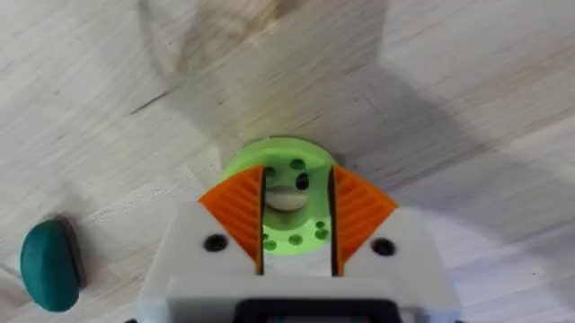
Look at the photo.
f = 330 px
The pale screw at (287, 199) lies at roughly 236mm from the camera.
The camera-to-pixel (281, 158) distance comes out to 202mm.
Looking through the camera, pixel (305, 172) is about 209mm away.
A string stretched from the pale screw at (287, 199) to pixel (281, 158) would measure 46mm.
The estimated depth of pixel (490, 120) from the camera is 204mm.
